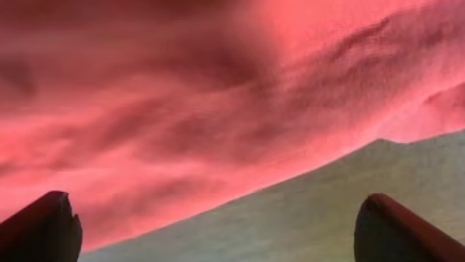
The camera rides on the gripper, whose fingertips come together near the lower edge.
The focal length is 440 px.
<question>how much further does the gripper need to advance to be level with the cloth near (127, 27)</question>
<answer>Approx. 5.7 cm.</answer>
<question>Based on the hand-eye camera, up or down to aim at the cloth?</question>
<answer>Up.</answer>
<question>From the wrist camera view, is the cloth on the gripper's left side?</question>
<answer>Yes.</answer>
